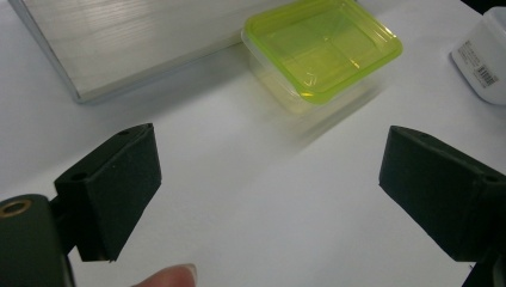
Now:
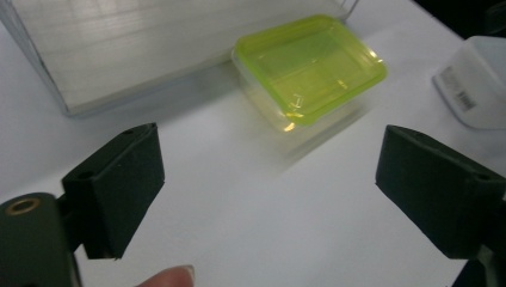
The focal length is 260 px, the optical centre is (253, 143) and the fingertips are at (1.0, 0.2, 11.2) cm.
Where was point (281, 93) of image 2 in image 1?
[293, 72]
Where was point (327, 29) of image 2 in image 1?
[338, 6]
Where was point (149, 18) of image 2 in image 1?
[155, 2]
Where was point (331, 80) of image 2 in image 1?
[343, 59]
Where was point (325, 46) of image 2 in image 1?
[337, 23]
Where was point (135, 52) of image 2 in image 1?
[143, 36]
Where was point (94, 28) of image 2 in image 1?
[101, 13]
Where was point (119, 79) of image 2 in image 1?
[128, 64]
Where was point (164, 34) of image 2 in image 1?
[171, 17]
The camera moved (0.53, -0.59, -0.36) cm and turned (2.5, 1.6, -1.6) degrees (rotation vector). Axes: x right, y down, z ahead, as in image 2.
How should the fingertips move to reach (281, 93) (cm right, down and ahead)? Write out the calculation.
In image 1: (293, 72)
Lens distortion: small
Corrected for the turn = (293, 72) rotated by (-2.5, -1.6, 1.6) degrees = (287, 85)
Disparity in y = 85 − 93 = -8 px, too small to triangulate
Depth by eye ≈ 23.3 cm
Right of the camera = (x − centre x) × depth / focal length = (281 − 253) × 23.3 / 260 = 2.5 cm
Down from the camera = (y − centre y) × depth / focal length = (93 − 143) × 23.3 / 260 = -4.5 cm
Offset = (right, down, depth) − fingertips = (2.5, -4.5, 23.3) − (1.0, 0.2, 11.2) = (1.5, -4.7, 12.1) cm
Between the fingers? no
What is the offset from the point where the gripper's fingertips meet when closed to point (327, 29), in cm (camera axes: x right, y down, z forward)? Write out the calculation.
In image 1: (338, 6)
Lens distortion: small
Corrected for the turn = (338, 6) rotated by (-2.5, -1.6, 1.6) degrees = (332, 24)
Disparity in x = 332 − 327 = 5 px, too small to triangulate
Depth by eye ≈ 30.2 cm
Right of the camera ≈ 8.7 cm
Down from the camera ≈ -13.4 cm
Offset = (right, down, depth) − fingertips = (8.7, -13.4, 30.2) − (1.0, 0.2, 11.2) = (7.7, -13.6, 19.0) cm
Between the fingers? no
